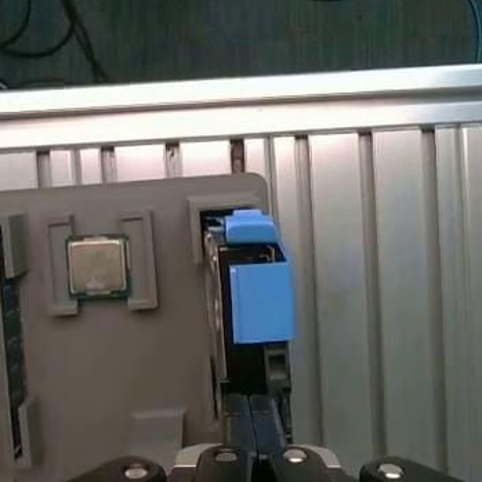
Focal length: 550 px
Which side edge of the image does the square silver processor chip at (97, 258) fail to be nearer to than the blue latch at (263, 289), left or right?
right
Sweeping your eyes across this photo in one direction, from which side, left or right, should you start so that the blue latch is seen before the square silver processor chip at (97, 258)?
right
